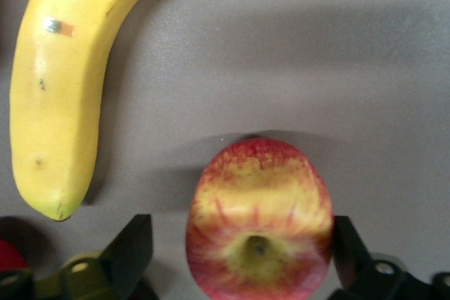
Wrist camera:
The Euclidean distance from the gripper fingertips to the apple at pixel column 259, row 235 is 4 cm.
To bring the tool in line with the banana at pixel column 96, row 52, nudge it left.
In the camera picture, the vertical way to aim at the banana at pixel column 96, row 52 is up.
